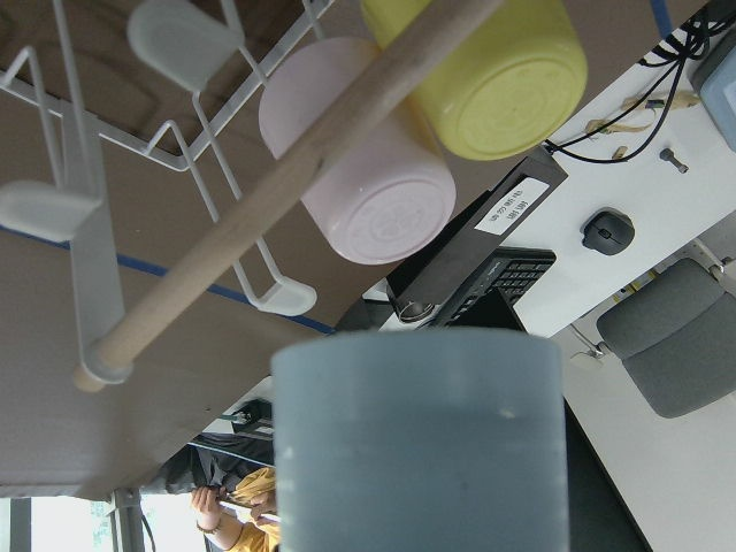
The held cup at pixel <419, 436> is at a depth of 10.0cm.
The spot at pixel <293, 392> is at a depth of 11.6cm.
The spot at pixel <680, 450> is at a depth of 198.8cm.
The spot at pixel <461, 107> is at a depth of 18.5cm.
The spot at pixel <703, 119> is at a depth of 70.8cm.
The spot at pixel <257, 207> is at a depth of 16.5cm.
